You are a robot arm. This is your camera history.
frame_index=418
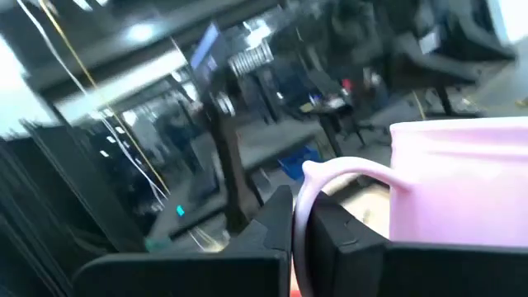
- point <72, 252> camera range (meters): 2.00
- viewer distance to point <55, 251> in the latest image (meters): 1.87
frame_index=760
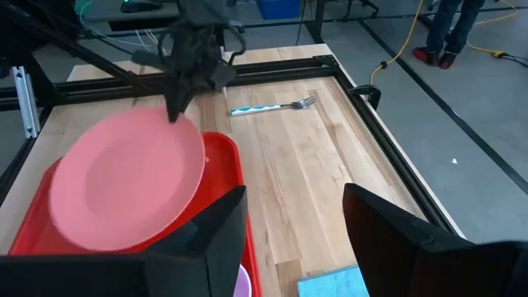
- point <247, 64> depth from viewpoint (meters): 0.76
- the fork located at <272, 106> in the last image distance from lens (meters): 0.65
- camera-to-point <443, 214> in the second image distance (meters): 0.46
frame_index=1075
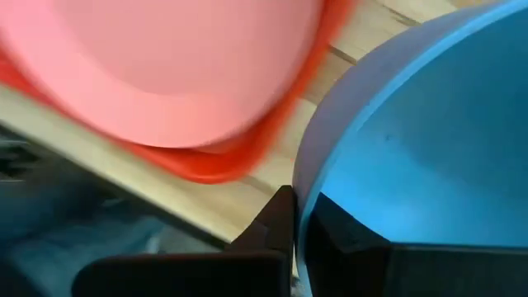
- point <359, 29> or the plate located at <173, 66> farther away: plate located at <173, 66>
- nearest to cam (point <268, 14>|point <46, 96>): point <268, 14>
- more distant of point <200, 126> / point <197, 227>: point <197, 227>
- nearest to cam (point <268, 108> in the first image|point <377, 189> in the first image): point <377, 189> in the first image
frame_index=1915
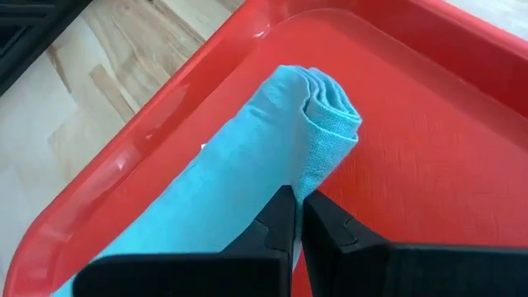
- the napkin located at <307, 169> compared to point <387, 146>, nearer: napkin located at <307, 169>
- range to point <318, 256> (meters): 0.07
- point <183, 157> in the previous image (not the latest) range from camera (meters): 0.24
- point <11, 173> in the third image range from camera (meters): 0.25
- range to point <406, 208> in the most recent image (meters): 0.15
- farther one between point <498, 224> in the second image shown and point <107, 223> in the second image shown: point <498, 224> in the second image shown
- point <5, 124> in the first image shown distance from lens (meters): 2.56
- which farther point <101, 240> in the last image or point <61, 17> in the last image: point <61, 17> in the last image
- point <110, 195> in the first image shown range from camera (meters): 2.83
